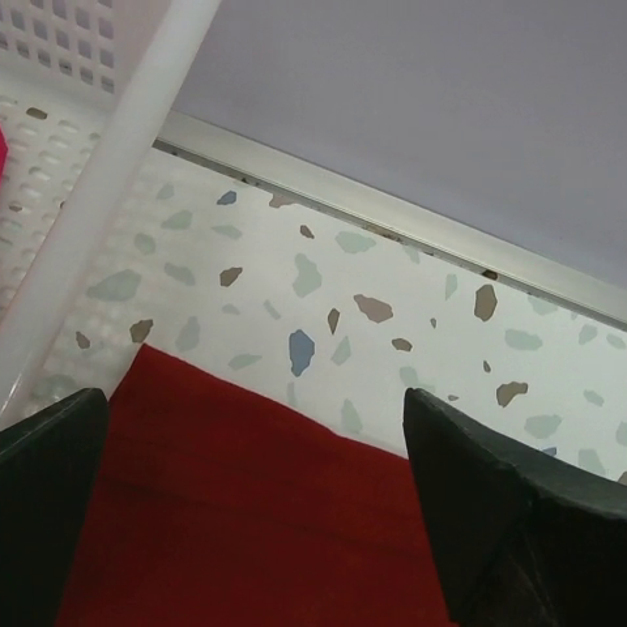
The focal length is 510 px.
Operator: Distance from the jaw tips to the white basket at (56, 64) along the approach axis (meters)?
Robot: 0.161 meters
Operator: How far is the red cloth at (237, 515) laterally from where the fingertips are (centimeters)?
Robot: left: 1.0 centimeters
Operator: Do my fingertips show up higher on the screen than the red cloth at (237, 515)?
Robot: yes
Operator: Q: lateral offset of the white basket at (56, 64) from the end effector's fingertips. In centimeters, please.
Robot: left: 9.4 centimeters
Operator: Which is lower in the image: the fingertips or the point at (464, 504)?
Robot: the point at (464, 504)
